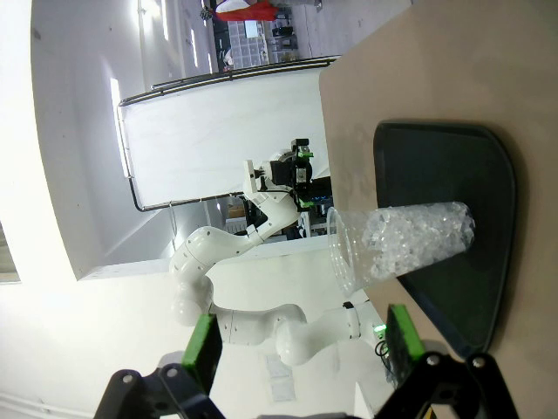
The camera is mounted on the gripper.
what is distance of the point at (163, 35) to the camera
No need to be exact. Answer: 444 cm
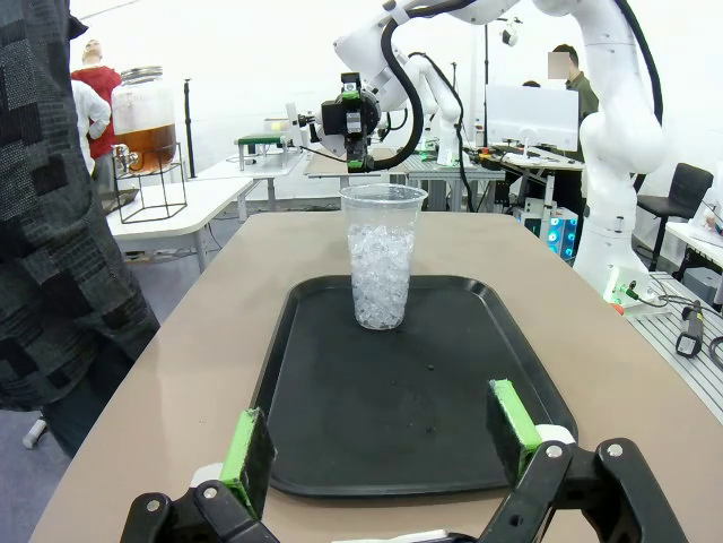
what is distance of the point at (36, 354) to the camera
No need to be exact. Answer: 37 cm
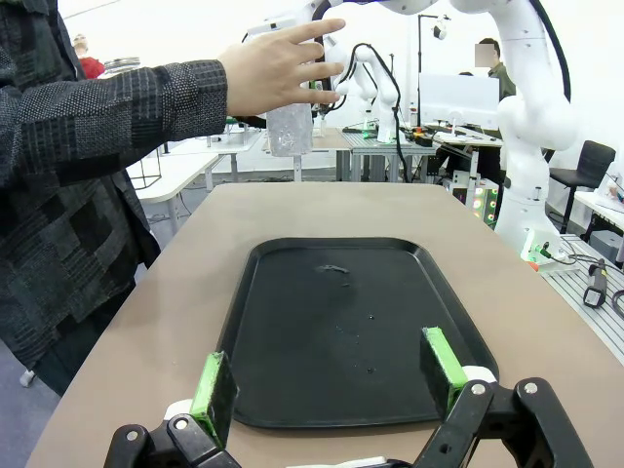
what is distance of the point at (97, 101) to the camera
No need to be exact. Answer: 26 cm
